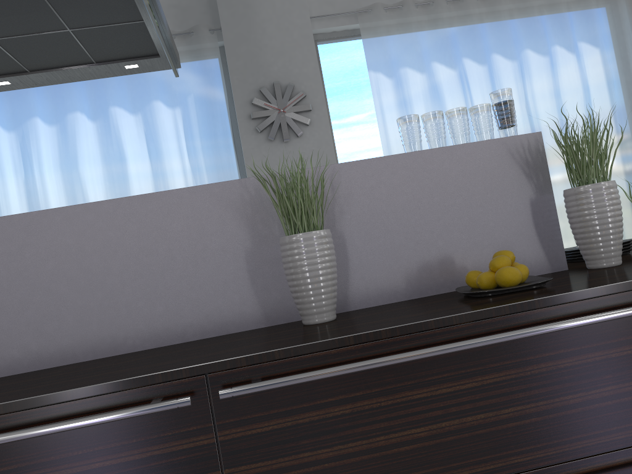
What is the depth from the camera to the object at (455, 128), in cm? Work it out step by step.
Edge pixels: (455, 107), (461, 143)
Actual size across the line of sight ≈ 11.8 cm
Size in the image = √((461 - 455)² + (143 - 107)²) = 36 px
Focal length ≈ 550 px
Depth = focal length · actual size / size in the image = 550 · 11.8 / 36 = 180.3 cm
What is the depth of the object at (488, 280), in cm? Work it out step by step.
Edge pixels: (476, 284), (497, 284)
Actual size across the line of sight ≈ 5.5 cm
Size in the image = 497 - 476 = 21 px
Depth = focal length · actual size / size in the image = 550 · 5.5 / 21 = 144.0 cm
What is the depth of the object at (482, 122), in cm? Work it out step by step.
Edge pixels: (479, 104), (485, 140)
Actual size across the line of sight ≈ 11.8 cm
Size in the image = √((485 - 479)² + (140 - 104)²) = 36 px
Depth = focal length · actual size / size in the image = 550 · 11.8 / 36 = 180.3 cm
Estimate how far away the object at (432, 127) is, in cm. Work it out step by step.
Edge pixels: (431, 111), (437, 147)
Actual size across the line of sight ≈ 11.8 cm
Size in the image = √((437 - 431)² + (147 - 111)²) = 36 px
Depth = focal length · actual size / size in the image = 550 · 11.8 / 36 = 180.3 cm
